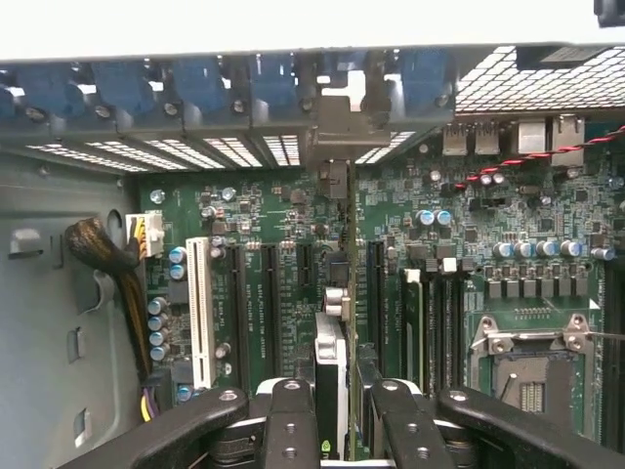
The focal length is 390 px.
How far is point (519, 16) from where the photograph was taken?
74 millimetres

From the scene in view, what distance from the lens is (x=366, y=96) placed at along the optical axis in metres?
0.12

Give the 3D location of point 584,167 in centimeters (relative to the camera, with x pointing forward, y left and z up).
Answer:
(22.6, -16.2, 4.3)

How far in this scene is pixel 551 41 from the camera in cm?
7.5

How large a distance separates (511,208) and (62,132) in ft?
0.74

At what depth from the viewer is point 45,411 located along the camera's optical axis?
15.1 centimetres

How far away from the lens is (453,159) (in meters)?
0.22

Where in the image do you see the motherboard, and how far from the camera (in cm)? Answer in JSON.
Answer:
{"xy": [264, 210], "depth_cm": 22.5}

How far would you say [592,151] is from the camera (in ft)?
0.74

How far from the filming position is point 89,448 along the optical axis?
178mm

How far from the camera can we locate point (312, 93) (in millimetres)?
114

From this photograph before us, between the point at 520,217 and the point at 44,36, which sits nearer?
the point at 44,36

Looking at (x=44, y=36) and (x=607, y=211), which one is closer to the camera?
(x=44, y=36)

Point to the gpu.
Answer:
(332,363)

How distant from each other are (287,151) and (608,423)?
0.26 metres

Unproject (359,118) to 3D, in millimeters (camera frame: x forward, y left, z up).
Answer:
(118, -15, 37)

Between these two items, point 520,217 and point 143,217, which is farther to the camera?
point 520,217

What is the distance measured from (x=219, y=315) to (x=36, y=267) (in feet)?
0.34

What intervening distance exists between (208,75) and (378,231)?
14.8 cm
